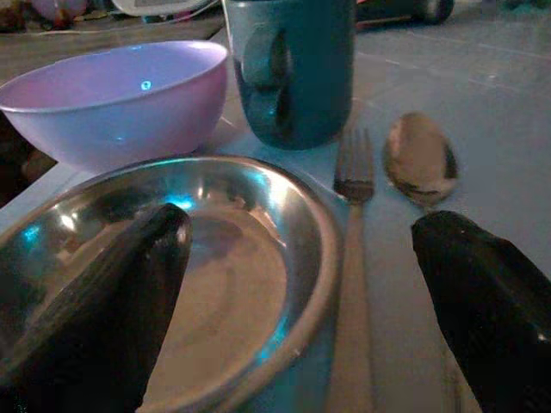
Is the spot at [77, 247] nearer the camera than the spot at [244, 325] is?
no
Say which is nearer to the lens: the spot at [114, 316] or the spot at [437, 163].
the spot at [114, 316]
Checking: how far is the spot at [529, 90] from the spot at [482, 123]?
around 3.0 inches
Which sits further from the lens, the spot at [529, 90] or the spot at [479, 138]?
the spot at [529, 90]
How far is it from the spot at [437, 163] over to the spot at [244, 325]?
around 4.9 inches
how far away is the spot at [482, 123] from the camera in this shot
around 9.2 inches
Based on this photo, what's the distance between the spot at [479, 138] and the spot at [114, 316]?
around 9.0 inches
